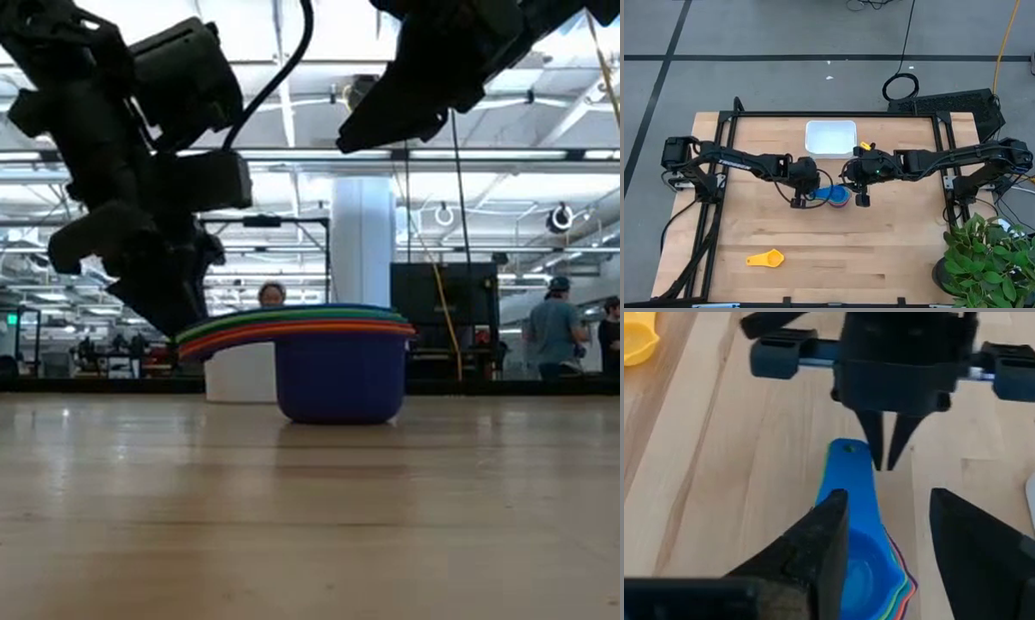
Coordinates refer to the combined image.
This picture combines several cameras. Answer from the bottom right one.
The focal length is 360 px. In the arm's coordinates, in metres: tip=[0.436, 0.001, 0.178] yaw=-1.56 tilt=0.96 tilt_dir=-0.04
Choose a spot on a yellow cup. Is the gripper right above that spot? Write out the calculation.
Yellow cup: pixel (630, 336)
Spot straight below the gripper: (854, 595)
Offset right in the image ≈ -0.218 m
Offset up in the image ≈ 0.234 m
Image right, in the arm's axes = (cos(yaw), sin(yaw)) = (cos(-1.56), sin(-1.56)) = (0.011, -1.000)
Image up, in the arm's axes = (-sin(yaw), cos(yaw)) = (1.000, 0.011)
Move = offset right × image right + offset up × image up = -0.218 × (0.011, -1.000) + 0.234 × (1.000, 0.011) = (0.232, 0.221) m
New position = tip + move = (0.436, 0.001) + (0.232, 0.221) = (0.668, 0.222) m
Distance to move = √(0.232² + 0.221²) = 0.320 m
Lined up (within 0.02 m)? 0.320 ≥ 0.02, so no
